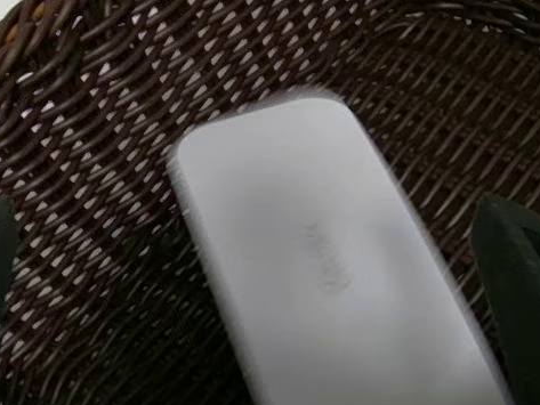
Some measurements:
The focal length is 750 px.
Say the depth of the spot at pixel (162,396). approx. 262 millimetres
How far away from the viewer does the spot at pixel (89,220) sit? approx. 283 millimetres
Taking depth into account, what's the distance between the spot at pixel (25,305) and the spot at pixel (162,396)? approx. 63 millimetres
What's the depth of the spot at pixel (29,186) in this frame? approx. 258 millimetres
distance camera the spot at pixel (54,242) approx. 275 millimetres
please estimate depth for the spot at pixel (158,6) approx. 267 millimetres
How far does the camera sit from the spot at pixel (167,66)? approx. 283 millimetres
